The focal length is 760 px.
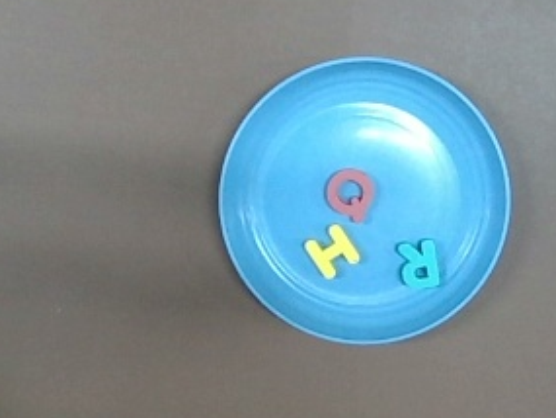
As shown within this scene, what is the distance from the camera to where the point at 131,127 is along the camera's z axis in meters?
0.55

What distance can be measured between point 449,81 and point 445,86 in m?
0.03

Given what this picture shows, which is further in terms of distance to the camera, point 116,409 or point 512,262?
point 116,409

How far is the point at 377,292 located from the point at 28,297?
0.27m

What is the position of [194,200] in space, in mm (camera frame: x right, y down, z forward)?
(-61, -7, 554)

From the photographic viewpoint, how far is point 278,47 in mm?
531

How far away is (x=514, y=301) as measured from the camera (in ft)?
1.75

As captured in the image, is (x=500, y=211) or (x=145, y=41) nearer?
(x=500, y=211)

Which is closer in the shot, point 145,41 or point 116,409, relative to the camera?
point 145,41

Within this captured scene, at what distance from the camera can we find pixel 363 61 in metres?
0.50

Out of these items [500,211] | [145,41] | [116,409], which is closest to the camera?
[500,211]

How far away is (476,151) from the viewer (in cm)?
51.1

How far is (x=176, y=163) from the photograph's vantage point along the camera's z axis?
552mm

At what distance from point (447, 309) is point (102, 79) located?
0.30 meters

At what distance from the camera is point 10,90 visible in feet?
1.84

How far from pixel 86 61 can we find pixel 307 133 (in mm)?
170

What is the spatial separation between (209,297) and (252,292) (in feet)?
0.11

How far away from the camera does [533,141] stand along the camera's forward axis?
51.8 cm

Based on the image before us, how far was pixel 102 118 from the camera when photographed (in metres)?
0.55

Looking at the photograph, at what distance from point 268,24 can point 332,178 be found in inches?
4.63

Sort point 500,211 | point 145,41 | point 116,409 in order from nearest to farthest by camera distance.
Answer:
point 500,211 → point 145,41 → point 116,409

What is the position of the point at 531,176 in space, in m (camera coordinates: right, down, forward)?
(0.176, -0.023, 0.521)

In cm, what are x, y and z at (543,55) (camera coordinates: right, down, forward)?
(18.1, -10.5, 51.0)
